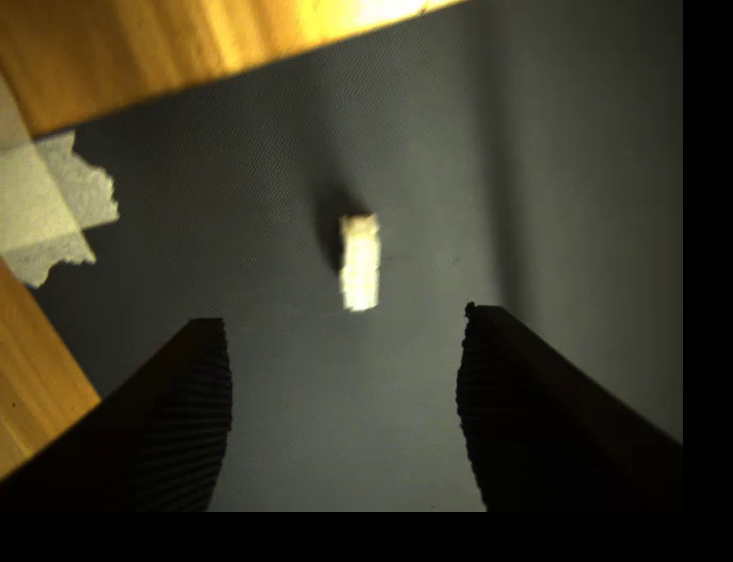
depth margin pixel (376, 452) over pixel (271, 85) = 6.5 centimeters
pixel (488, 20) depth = 21.8 centimeters
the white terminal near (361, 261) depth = 24.1 centimeters
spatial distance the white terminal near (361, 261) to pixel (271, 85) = 7.1 centimeters
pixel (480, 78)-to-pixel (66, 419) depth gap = 4.6 centimeters
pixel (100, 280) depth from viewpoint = 24.9 centimeters
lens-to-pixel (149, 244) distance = 24.5 centimeters
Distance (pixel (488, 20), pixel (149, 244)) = 14.5 centimeters
